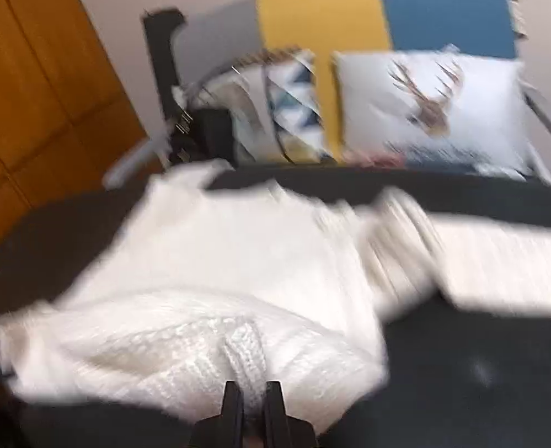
Q1. Please compare pixel (253, 214) and pixel (511, 397) and say which is nearer to the camera.
A1. pixel (511, 397)

Q2. Please compare pixel (461, 265) and pixel (287, 40) and say which is nearer to the camera.
A2. pixel (461, 265)

Q3. Please compare pixel (146, 446) and pixel (459, 55) and say which is nearer to the camera.
A3. pixel (146, 446)

Q4. what is distance of pixel (405, 250) to the camera
Report lengths in millimetres.
A4. 278

Q5. So how far is pixel (459, 55) from pixel (405, 250) in millimetres?
A5. 786

